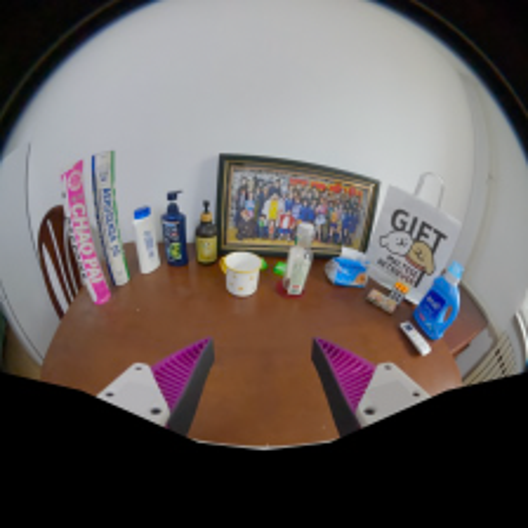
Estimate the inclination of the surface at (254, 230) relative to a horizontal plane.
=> 81 deg
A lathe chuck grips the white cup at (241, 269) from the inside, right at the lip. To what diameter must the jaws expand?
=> 0.087 m
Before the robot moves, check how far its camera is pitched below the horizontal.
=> 33 deg
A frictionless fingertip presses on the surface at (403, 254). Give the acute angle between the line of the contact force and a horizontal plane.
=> 3 deg
